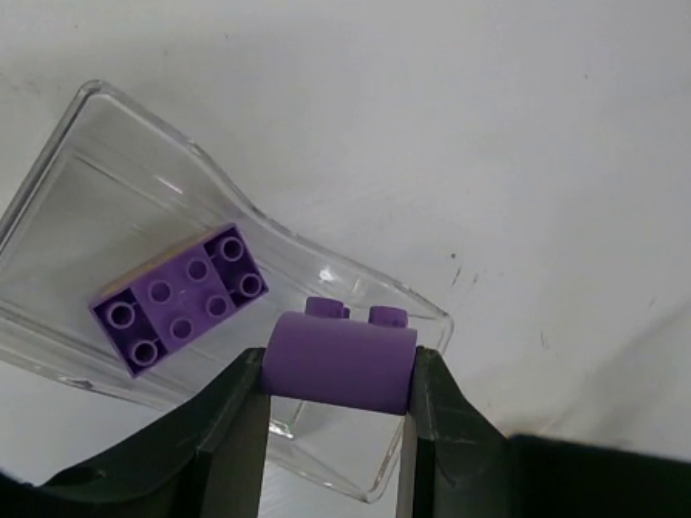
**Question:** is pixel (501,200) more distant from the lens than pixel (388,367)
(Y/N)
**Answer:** Y

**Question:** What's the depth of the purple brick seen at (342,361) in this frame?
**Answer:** About 12.7 cm

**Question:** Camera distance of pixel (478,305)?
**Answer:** About 34.5 cm

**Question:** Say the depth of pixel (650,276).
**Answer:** About 44.0 cm

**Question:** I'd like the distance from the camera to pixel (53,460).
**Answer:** About 22.3 cm

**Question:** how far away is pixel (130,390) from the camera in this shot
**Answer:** About 23.9 cm

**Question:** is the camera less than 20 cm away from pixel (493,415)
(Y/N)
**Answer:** N

